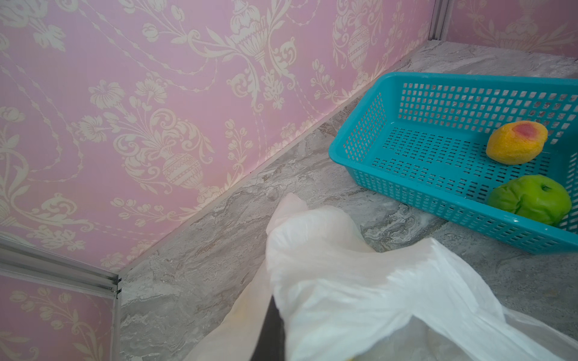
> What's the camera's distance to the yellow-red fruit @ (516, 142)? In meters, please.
It's about 0.341 m away.
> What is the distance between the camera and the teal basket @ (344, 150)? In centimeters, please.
It's roughly 41.7 cm from the lens.
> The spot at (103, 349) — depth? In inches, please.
I'd estimate 17.5 in.
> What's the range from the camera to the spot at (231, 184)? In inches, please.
23.1 in or so.
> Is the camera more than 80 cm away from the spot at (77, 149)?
no
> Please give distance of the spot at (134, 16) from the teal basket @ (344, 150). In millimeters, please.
Estimated: 417 mm.
